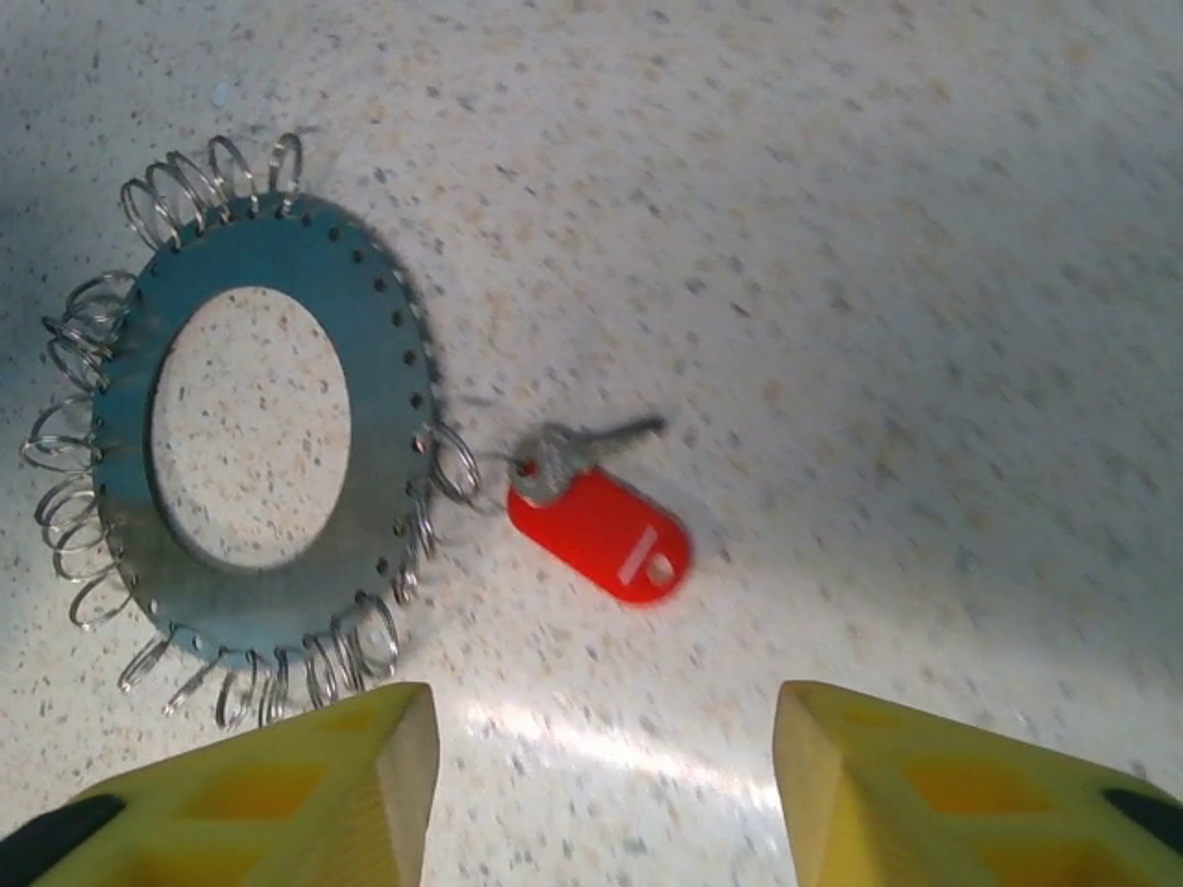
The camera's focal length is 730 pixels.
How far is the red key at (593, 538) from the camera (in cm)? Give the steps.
True size ≈ 2.3 cm
Opposite edges: (573, 568), (630, 486)
Size in pixels = √((630 − 573)² + (568 − 486)²) = 100 px
Distance = focal length × true size / size in pixels = 730 × 2.3 / 100 = 16.8 cm
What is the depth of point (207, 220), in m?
0.224
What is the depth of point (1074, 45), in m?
0.136
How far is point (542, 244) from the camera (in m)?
0.179
